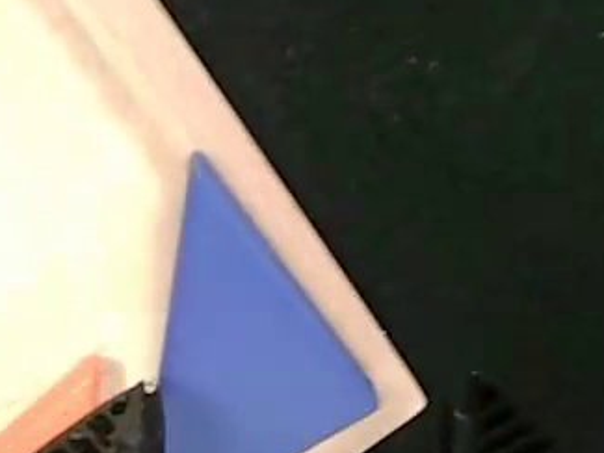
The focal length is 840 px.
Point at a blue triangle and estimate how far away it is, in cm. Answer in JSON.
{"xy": [259, 381], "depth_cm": 14.4}
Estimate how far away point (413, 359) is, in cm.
15.3
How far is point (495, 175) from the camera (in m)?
0.144
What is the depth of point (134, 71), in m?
0.128
